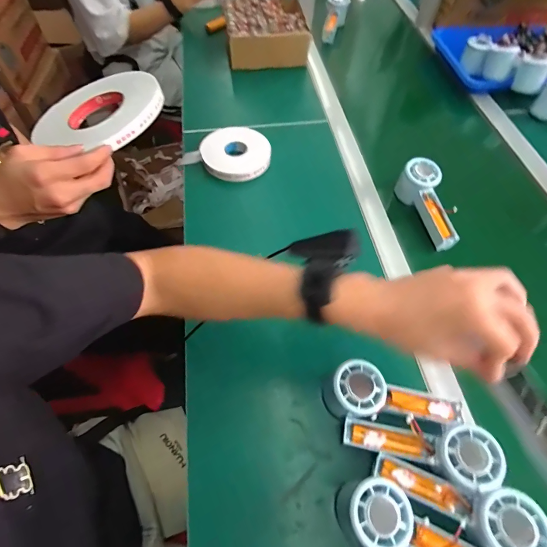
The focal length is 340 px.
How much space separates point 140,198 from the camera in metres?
1.31

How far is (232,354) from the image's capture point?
17.07 inches

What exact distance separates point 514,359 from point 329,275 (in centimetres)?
17.0

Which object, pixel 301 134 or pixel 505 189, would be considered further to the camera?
pixel 505 189

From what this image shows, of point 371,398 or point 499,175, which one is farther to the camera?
point 499,175

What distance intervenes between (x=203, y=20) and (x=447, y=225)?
81.8cm

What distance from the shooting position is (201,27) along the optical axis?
867mm

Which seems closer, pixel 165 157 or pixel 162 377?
pixel 162 377

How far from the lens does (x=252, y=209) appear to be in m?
0.86

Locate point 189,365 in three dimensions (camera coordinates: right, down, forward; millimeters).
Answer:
(-107, 116, 427)

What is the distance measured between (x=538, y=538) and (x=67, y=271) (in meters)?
0.47

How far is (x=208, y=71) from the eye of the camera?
0.78 m

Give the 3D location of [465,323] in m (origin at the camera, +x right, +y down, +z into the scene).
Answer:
(0.150, 0.039, 0.263)

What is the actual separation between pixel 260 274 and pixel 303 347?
0.475 feet

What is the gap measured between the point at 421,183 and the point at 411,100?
0.88 m

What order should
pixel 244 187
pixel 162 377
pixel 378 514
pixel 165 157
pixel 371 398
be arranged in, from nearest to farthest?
pixel 378 514 < pixel 371 398 < pixel 244 187 < pixel 162 377 < pixel 165 157

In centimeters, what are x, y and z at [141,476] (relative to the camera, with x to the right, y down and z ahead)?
(-19.5, 29.9, 49.9)

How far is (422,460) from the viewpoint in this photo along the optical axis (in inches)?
13.90

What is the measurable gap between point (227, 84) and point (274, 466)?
2.551ft

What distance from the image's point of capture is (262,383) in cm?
42.3

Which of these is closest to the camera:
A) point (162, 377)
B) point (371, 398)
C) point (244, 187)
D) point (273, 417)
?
point (371, 398)

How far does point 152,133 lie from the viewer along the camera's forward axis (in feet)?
5.46

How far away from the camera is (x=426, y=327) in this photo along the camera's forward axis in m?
0.27
